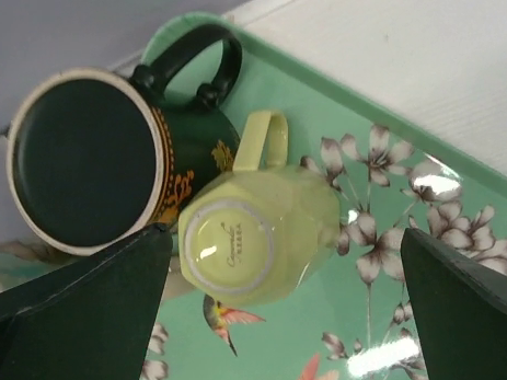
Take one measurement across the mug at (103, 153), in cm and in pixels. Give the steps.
True size ~ 13.8 cm
Edge pixels: (10, 185), (222, 114)
Size in pixels = sqrt((222 - 10)**2 + (185 - 114)**2) = 224 px
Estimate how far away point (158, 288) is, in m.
0.141
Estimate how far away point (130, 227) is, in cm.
22.6
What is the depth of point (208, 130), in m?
0.277
